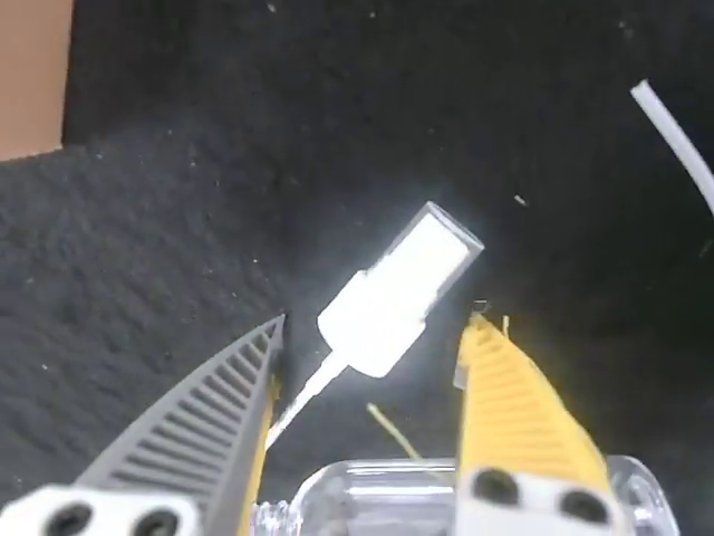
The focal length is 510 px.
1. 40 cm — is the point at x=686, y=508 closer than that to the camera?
Yes
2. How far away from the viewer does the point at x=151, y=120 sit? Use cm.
About 14.3 cm.
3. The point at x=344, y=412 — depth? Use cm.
Depth: 15.9 cm.
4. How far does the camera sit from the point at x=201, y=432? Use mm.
92 mm.
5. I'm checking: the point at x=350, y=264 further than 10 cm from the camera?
Yes
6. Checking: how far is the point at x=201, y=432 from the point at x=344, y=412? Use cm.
About 7.4 cm, straight-line.
